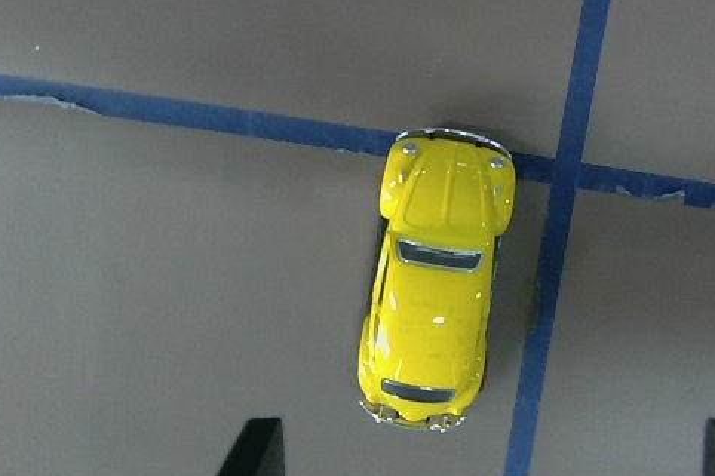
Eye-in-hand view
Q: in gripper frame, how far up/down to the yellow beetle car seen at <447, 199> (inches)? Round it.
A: 2 inches up.
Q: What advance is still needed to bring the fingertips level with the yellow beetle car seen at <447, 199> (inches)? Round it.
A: 3 inches.
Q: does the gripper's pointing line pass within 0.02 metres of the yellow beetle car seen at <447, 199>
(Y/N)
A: N.
